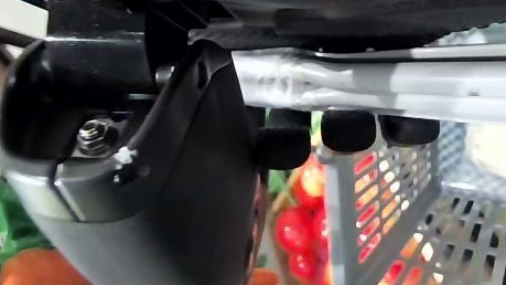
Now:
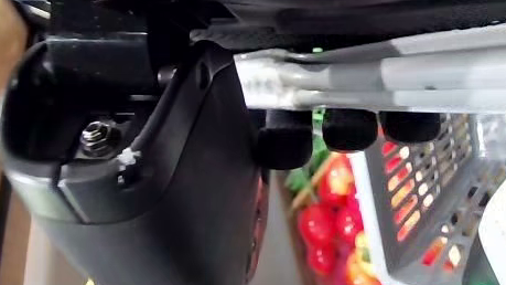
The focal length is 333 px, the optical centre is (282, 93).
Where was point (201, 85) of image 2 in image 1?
on the gripper
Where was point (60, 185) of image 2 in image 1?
on the gripper
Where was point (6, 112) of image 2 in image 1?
on the gripper
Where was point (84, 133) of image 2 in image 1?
on the gripper
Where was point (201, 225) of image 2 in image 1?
on the gripper
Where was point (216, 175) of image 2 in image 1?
on the gripper
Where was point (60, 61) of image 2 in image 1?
on the gripper
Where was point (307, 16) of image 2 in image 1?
on the gripper
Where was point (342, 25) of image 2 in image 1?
on the gripper
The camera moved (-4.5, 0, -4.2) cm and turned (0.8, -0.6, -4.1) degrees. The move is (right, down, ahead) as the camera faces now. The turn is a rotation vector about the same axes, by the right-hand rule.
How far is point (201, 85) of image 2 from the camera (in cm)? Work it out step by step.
Match in image 1: it moves with the camera, so can't triangulate
Depth ≈ 6.0 cm
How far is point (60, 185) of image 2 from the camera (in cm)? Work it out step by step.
Match in image 1: it moves with the camera, so can't triangulate
Depth ≈ 4.6 cm
